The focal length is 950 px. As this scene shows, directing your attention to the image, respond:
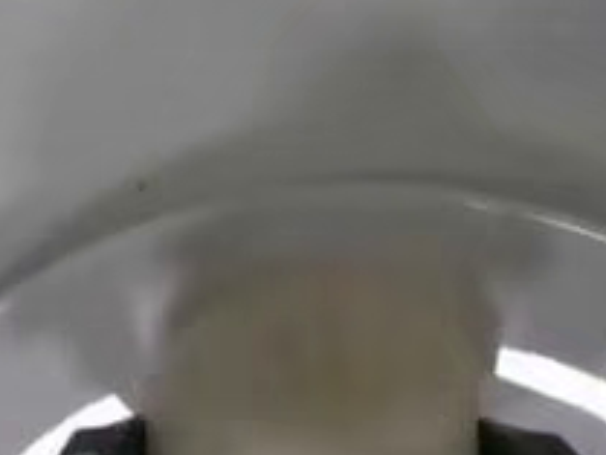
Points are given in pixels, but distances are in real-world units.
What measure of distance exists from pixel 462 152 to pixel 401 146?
0.016m

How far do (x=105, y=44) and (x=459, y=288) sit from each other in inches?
4.41

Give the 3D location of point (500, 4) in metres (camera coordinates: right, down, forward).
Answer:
(0.052, -0.059, 0.253)

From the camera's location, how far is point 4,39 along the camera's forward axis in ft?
0.821

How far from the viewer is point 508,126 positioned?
9.90 inches

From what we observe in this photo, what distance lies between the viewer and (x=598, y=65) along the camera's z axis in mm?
253

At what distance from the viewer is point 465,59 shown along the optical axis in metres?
0.252

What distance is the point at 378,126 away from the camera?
250 mm

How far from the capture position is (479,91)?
0.252m

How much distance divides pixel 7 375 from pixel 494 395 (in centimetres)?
12.1

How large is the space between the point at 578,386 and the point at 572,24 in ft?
0.309

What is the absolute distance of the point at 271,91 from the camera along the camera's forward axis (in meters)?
0.251

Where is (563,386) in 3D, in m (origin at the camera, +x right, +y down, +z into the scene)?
(0.065, 0.040, 0.240)

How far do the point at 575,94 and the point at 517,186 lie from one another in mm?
29

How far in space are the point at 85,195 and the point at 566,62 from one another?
0.132 m

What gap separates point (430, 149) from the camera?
0.250 meters

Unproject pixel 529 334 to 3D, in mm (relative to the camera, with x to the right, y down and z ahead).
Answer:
(56, 26, 238)

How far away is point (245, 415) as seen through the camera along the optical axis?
252 mm
